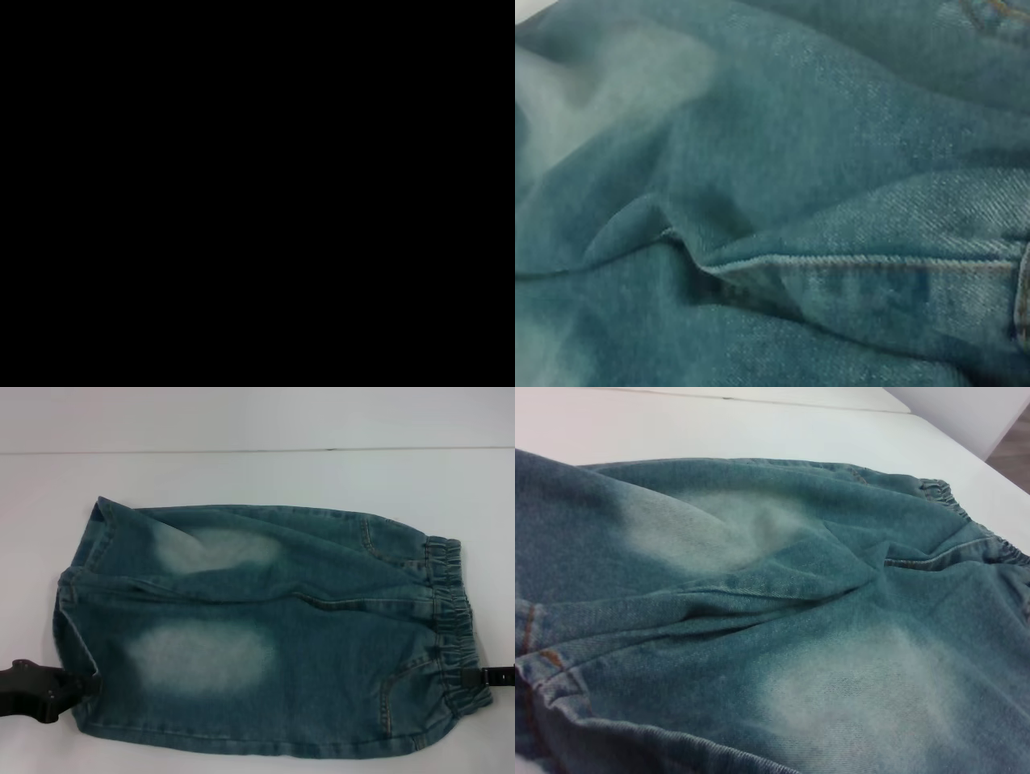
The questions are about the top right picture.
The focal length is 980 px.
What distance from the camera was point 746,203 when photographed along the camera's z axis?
32.5 centimetres

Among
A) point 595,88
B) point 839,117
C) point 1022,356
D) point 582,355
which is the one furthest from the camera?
point 595,88

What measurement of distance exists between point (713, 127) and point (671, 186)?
0.087 ft

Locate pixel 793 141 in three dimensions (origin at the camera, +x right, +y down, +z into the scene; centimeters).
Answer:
(0.7, -1.6, 32.0)

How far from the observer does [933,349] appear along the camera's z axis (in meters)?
0.248

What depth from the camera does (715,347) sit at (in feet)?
1.027

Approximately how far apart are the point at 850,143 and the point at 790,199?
2.7 cm

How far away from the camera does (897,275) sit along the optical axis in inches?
10.06

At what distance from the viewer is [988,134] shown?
0.259 metres

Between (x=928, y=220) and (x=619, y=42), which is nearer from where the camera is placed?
(x=928, y=220)

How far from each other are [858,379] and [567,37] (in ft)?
1.029

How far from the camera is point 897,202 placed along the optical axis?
265 millimetres

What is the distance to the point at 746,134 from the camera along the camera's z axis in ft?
1.123

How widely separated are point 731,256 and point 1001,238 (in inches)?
3.93

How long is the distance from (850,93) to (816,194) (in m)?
0.033

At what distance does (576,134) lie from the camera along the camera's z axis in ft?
1.504

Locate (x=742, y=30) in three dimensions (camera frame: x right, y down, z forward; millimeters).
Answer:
(-12, -61, 374)

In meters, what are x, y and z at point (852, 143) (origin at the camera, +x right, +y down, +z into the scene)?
(0.023, -0.015, 0.295)

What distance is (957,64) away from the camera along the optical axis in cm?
30.4

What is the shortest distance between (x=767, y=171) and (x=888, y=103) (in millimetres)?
51

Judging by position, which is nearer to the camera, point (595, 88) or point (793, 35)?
point (793, 35)

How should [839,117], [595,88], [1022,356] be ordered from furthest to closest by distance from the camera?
[595,88] → [839,117] → [1022,356]

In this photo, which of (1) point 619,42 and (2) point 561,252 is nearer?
(2) point 561,252
